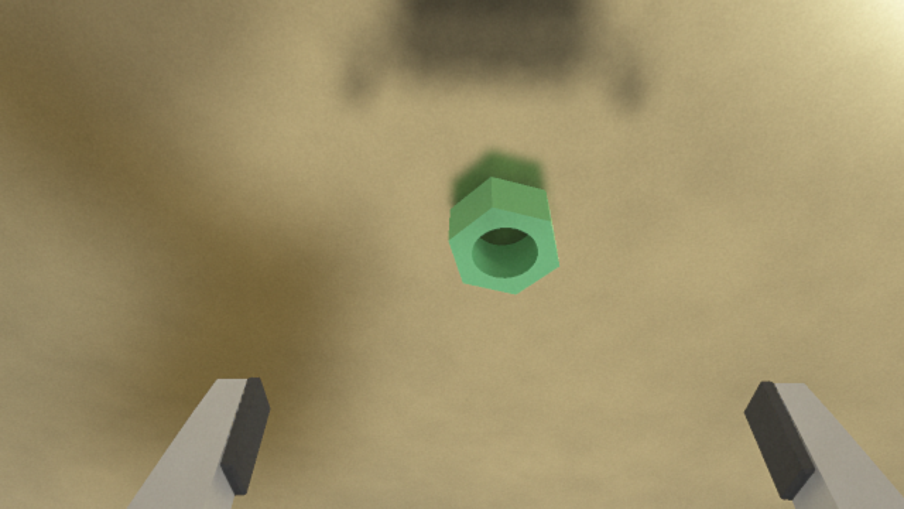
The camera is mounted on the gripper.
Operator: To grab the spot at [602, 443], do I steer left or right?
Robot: Easy: right.
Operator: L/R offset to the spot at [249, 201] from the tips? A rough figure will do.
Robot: Best guess: 6 cm left.
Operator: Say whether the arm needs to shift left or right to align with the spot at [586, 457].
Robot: I'm going with right.
